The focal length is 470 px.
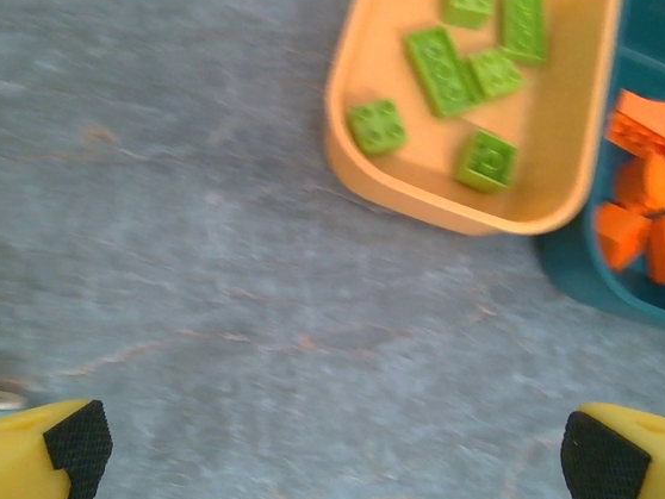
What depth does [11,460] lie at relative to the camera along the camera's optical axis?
0.218 ft

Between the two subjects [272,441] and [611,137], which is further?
[611,137]

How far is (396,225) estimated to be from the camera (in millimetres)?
317

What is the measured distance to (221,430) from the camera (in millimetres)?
270

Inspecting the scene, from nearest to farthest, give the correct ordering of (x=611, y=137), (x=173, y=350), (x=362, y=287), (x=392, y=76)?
(x=173, y=350)
(x=362, y=287)
(x=392, y=76)
(x=611, y=137)

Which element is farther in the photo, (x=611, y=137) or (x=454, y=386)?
(x=611, y=137)

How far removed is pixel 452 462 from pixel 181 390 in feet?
0.574

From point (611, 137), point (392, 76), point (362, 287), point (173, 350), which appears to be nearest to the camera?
point (173, 350)

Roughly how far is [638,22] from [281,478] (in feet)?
1.371

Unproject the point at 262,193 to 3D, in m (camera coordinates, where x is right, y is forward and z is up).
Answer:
(-0.045, 0.300, 0.036)

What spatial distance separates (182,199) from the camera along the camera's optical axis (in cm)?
28.8

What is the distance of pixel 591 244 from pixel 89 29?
1.097 feet

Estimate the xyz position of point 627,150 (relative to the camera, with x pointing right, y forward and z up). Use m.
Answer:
(0.228, 0.360, 0.076)

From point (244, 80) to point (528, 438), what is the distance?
305 millimetres

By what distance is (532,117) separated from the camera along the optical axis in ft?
1.119

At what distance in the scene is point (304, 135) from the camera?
31.4 cm

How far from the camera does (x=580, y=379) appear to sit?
329 mm

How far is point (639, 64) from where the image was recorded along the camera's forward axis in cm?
38.5

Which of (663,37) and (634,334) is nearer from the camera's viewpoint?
(634,334)

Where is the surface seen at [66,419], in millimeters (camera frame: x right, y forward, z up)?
(-46, 80, -29)

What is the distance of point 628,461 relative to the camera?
0.075 meters

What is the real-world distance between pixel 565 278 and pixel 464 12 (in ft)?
0.663

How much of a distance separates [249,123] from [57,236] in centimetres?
13.4
